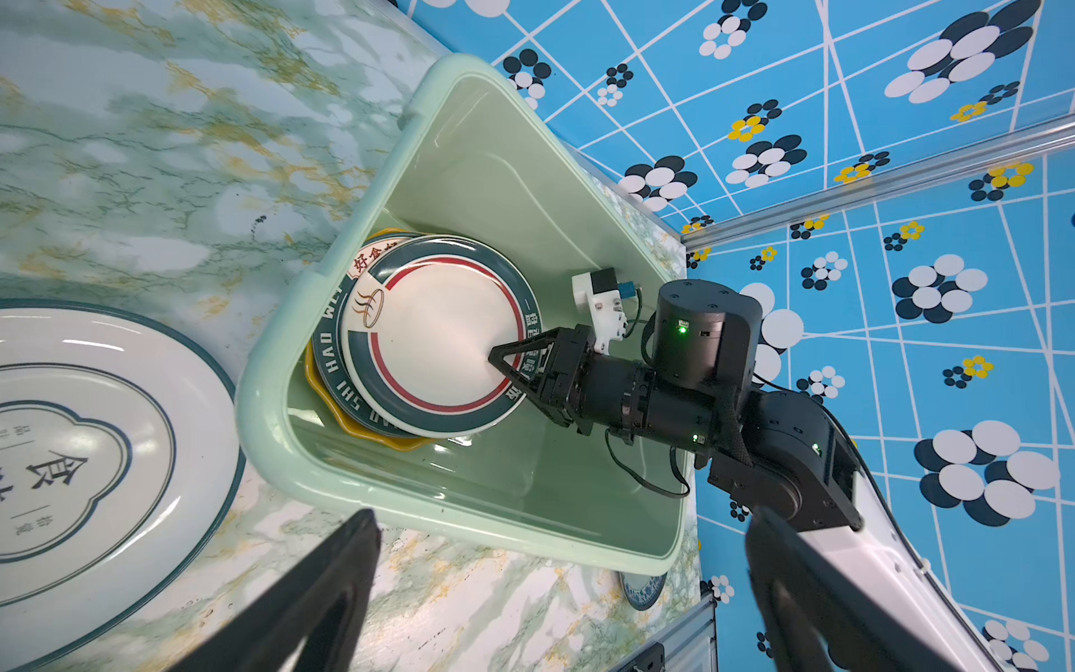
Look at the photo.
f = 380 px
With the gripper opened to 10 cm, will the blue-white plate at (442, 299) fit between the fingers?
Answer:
nope
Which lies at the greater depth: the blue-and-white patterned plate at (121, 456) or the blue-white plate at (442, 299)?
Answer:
the blue-white plate
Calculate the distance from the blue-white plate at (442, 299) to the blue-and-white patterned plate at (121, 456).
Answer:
approx. 22.7 cm
